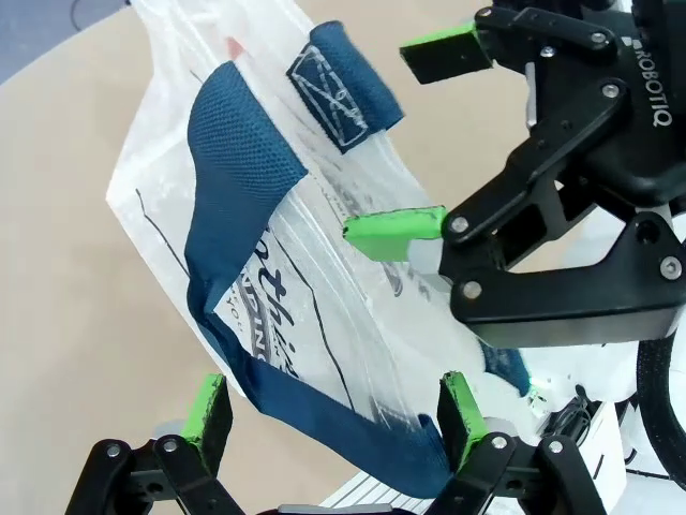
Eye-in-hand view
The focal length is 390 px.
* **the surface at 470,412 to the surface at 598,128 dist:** 9 centimetres
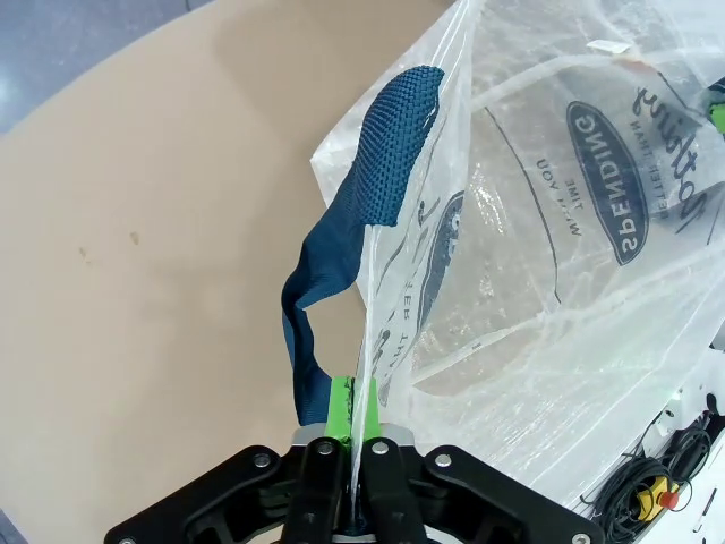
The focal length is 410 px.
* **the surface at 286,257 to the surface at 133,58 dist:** 27 centimetres
